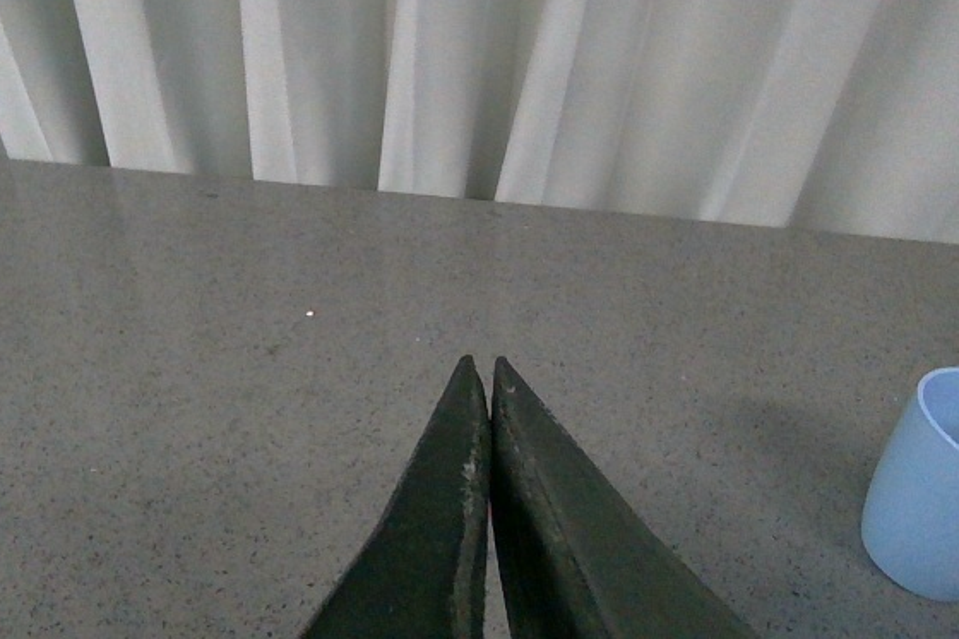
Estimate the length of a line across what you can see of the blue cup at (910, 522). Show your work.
Actual size ≈ 9.4 cm
Opposite edges: (910, 400), (910, 590)
Size in pixels = 590 − 400 = 190 px
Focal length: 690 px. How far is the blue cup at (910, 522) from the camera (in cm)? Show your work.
Distance = focal length × actual size / size in pixels = 690 × 9.4 / 190 = 34.1 cm
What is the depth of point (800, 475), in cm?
40.3
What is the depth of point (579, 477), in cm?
7.3
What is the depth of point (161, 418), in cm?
43.4
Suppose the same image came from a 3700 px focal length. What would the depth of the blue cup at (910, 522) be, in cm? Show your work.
Distance = focal length × actual size / size in pixels = 3700 × 9.4 / 190 = 183.1 cm
